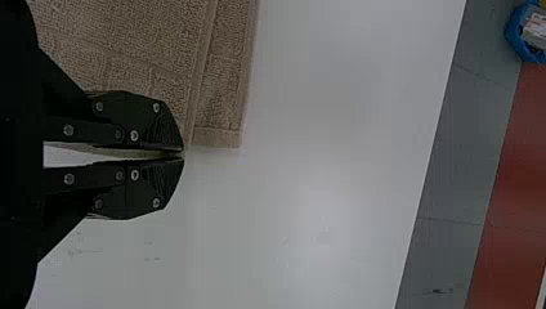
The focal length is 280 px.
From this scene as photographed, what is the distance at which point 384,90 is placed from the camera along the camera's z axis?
28.0 centimetres

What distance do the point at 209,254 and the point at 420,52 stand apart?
0.288 metres

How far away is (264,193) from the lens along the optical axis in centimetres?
24.3

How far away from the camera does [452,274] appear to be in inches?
64.20

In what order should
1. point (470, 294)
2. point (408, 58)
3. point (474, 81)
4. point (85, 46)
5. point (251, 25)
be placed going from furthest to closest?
point (470, 294) > point (474, 81) > point (408, 58) > point (251, 25) > point (85, 46)

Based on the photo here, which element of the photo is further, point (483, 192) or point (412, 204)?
point (483, 192)

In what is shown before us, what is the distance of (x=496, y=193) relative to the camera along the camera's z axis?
67.29 inches

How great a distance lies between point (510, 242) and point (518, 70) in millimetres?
1107

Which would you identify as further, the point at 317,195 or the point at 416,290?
the point at 416,290

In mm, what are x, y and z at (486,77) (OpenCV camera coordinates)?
(1171, -423, 1552)

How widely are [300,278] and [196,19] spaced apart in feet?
0.788

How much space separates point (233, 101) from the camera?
22.1 centimetres

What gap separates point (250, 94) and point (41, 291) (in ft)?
0.664

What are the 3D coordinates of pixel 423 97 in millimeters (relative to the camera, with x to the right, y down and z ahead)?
(157, -61, 300)

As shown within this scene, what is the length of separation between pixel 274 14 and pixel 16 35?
0.583 ft

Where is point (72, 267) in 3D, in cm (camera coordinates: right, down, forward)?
(-14.4, 8.0, 19.5)

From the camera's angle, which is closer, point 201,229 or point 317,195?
point 201,229

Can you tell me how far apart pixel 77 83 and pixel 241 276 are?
0.632ft

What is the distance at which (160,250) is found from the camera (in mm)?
215

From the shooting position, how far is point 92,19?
18.1 centimetres

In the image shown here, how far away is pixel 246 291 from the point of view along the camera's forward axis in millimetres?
246

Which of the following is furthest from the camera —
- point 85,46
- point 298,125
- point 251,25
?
point 298,125

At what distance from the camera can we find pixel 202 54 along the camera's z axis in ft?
0.681
